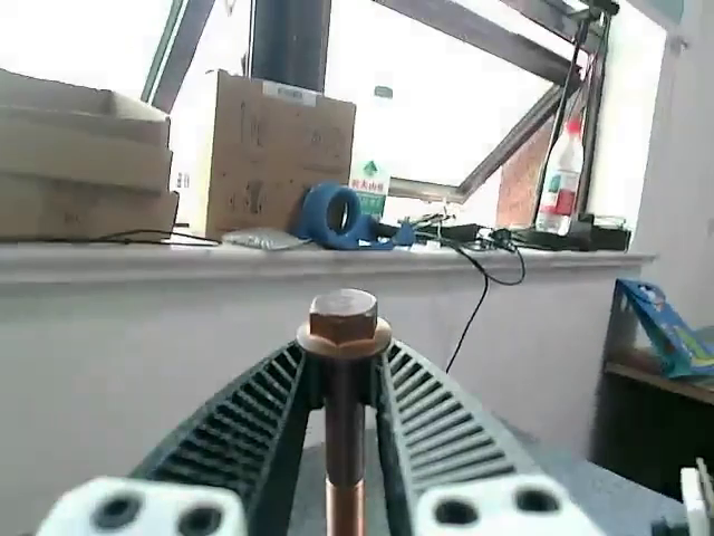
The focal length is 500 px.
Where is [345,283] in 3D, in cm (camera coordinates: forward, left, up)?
(63.4, 1.4, -2.0)

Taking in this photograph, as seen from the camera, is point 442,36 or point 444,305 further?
point 442,36

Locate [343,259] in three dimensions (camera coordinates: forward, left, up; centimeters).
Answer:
(60.3, 1.6, 0.9)

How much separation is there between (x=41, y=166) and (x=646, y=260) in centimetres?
123.1

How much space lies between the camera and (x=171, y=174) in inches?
18.88

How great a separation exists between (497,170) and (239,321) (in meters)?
1.213

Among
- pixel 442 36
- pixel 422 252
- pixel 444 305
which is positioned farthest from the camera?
pixel 442 36

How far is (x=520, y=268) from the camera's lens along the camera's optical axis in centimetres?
87.4

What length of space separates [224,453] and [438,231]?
73.2cm

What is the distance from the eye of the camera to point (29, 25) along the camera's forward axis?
0.745m

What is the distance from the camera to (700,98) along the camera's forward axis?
4.016 ft

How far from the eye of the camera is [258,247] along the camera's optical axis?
1.717 feet

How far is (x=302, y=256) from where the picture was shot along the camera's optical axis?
1.819 ft

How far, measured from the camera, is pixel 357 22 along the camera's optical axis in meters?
1.048

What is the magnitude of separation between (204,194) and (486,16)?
0.850 metres

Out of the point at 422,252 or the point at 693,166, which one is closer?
the point at 422,252

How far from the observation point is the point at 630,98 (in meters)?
1.124

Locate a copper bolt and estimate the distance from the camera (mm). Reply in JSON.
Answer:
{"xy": [344, 385], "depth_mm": 117}
